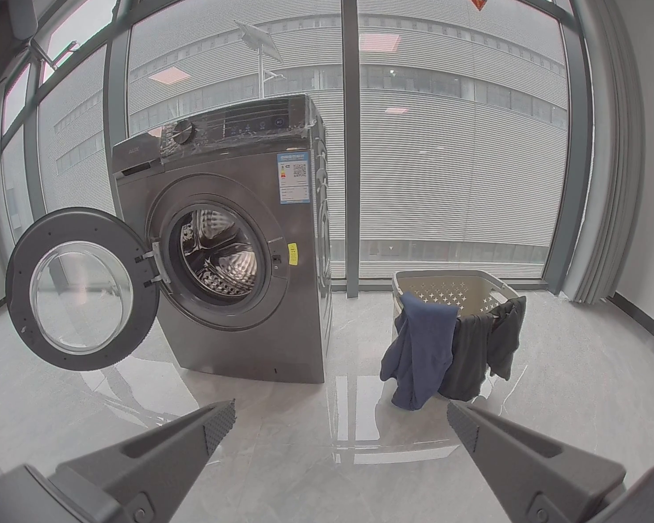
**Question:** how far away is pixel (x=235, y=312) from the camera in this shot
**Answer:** 24.4 inches.

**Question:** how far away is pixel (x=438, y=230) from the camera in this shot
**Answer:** 50.4 inches.

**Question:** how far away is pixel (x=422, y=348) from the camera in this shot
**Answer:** 19.9 inches.

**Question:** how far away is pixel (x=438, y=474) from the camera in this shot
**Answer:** 15.5 inches.

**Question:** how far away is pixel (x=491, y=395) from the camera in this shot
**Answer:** 23.3 inches.

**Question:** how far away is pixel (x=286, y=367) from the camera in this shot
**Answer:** 27.2 inches.

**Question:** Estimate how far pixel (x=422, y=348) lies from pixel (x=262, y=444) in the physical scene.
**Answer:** 20.3 inches.

